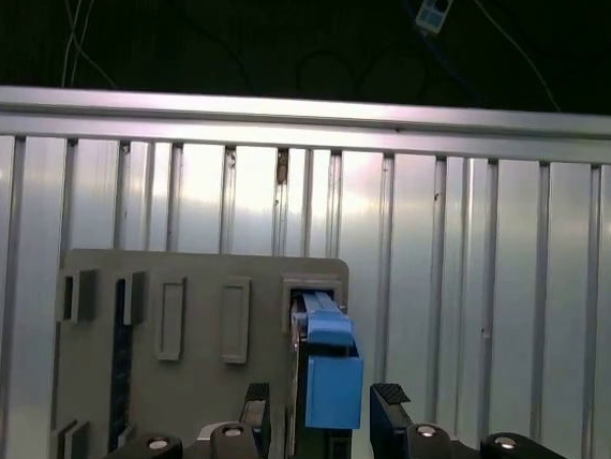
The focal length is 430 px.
[request] Give me the depth of the surface at (162, 367). Measure in inches.
[reply] approx. 11.9 inches
[request] Give me the depth of the surface at (234, 238). Measure in inches.
[reply] approx. 12.4 inches
[request] Give me the depth of the surface at (483, 8). Measure in inches.
[reply] approx. 46.7 inches
[request] Give me the depth of the surface at (256, 19). Measure in inches.
[reply] approx. 45.6 inches
